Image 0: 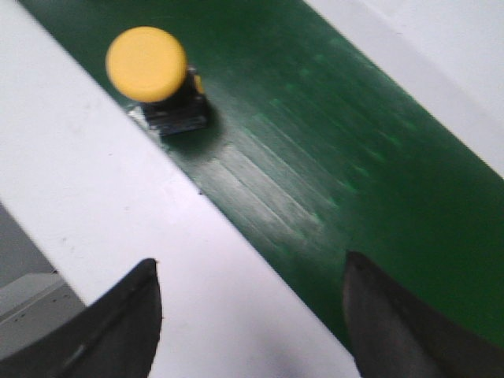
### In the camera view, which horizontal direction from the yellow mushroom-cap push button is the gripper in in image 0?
right

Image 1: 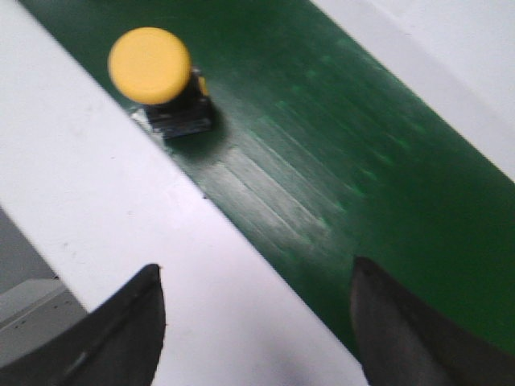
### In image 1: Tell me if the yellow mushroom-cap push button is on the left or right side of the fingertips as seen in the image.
left

